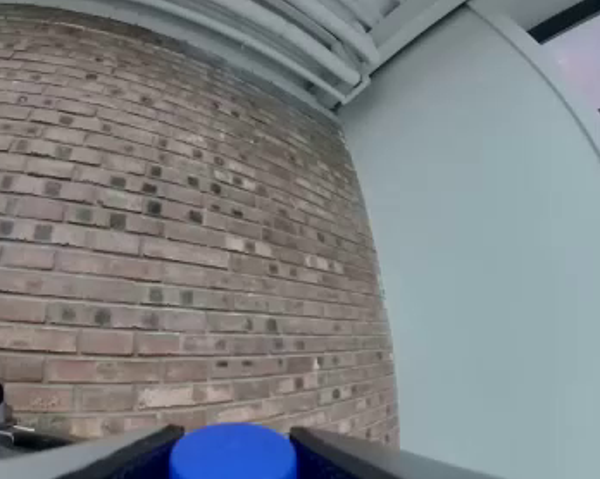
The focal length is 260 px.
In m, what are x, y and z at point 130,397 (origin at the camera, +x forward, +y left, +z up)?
(0.383, 0.336, -0.311)

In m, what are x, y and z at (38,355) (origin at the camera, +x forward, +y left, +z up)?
(0.297, 0.484, -0.196)

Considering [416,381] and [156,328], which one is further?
[416,381]

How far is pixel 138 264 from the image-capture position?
0.52 metres

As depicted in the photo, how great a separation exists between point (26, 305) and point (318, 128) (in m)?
1.53

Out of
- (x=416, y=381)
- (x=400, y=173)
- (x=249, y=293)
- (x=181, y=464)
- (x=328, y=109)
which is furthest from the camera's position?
(x=328, y=109)

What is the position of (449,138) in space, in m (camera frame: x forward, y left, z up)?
(1.233, -0.719, 0.497)

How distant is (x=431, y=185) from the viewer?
1.25 metres

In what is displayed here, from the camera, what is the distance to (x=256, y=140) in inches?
41.13

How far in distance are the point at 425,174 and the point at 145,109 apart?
1.21 m

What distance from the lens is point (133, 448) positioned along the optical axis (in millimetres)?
56

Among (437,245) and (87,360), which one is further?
(437,245)

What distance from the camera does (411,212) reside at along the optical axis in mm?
1284

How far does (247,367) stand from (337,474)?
24.35 inches

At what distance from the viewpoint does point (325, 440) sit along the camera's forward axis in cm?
7.6

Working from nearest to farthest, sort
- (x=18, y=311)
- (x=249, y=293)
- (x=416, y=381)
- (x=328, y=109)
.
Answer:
(x=18, y=311), (x=249, y=293), (x=416, y=381), (x=328, y=109)

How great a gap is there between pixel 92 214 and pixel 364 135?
1.50m

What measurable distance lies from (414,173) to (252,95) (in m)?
0.85

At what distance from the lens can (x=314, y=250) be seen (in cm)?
99.4

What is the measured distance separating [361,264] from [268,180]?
1.822 feet

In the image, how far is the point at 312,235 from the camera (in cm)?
102.7

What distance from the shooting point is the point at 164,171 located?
0.69 meters
